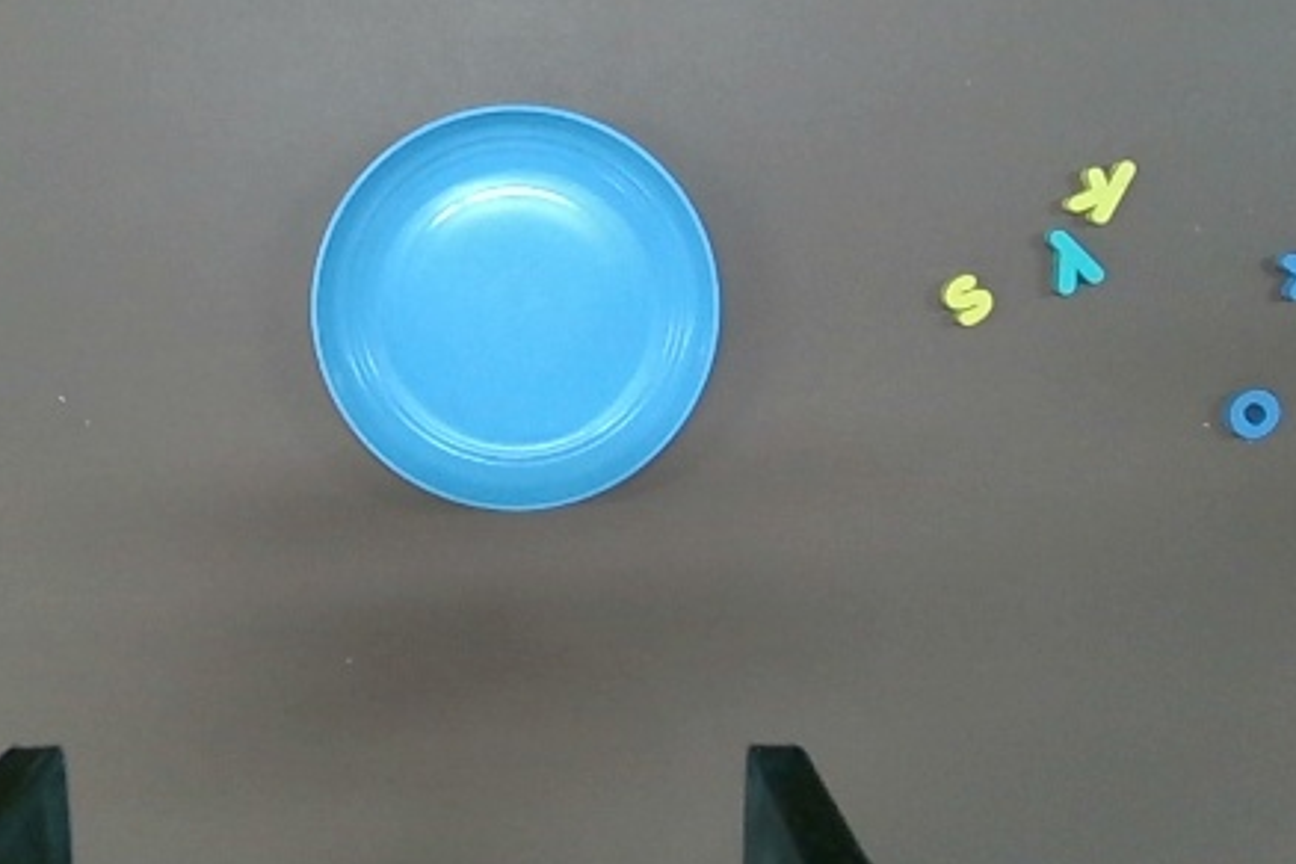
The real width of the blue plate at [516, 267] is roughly 19.5 cm.
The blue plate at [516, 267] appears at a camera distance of 56.6 cm.
